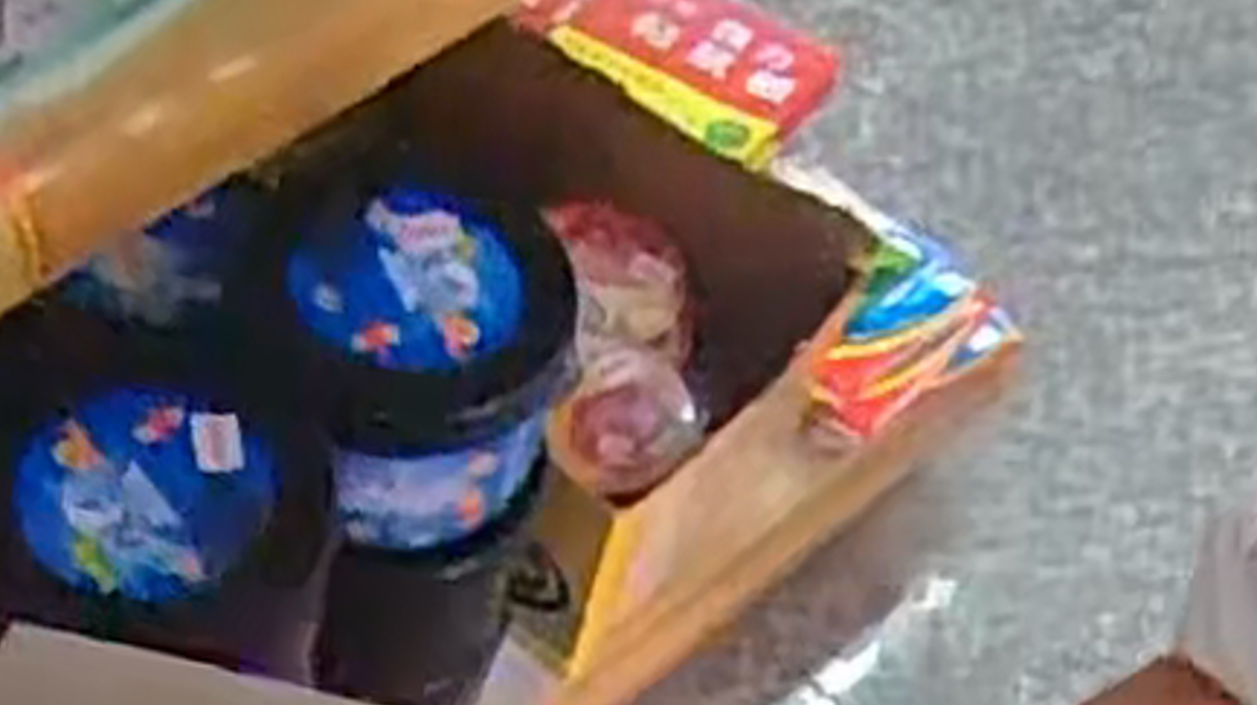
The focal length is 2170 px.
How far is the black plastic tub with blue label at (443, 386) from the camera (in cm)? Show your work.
Edge pixels: (419, 166), (419, 557)
True size ≈ 15.1 cm
Apparent size = 557 - 166 = 391 px
Distance from the camera = focal length * true size / apparent size = 2170 * 15.1 / 391 = 83.8 cm
